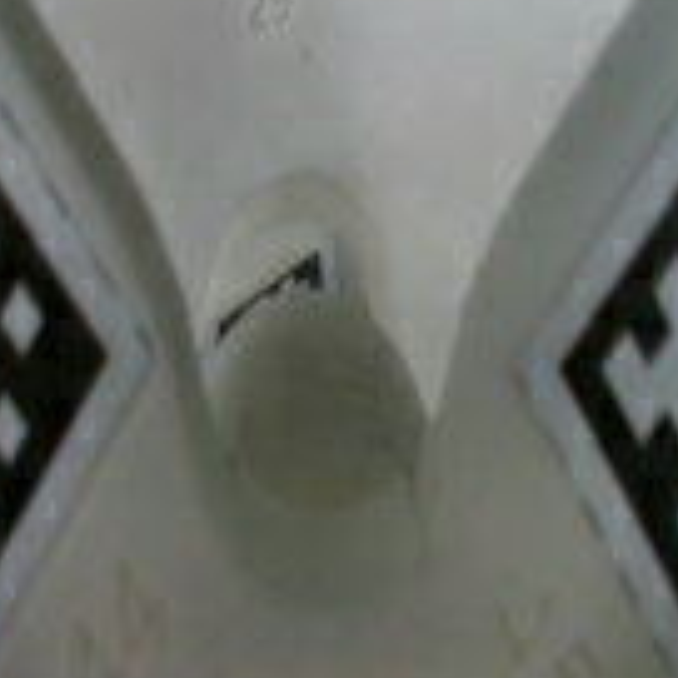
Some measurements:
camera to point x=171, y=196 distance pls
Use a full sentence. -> Relative to the camera, point x=171, y=196 sits at a depth of 17.2 centimeters.
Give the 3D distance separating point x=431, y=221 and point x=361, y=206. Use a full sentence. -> The straight-line distance between point x=431, y=221 and point x=361, y=206 is 1.6 centimeters.
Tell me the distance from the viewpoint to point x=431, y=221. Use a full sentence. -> Relative to the camera, point x=431, y=221 sits at a depth of 17.7 centimeters.
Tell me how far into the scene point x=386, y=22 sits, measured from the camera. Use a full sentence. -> The z-distance from the camera to point x=386, y=22 is 16.9 centimeters.
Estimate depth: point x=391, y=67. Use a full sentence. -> In camera coordinates, point x=391, y=67 has a depth of 17.1 centimeters.
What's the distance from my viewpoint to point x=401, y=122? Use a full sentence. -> Measured from the camera, point x=401, y=122 is 17.3 centimeters away.
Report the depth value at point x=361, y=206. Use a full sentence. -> The z-distance from the camera to point x=361, y=206 is 17.6 centimeters.
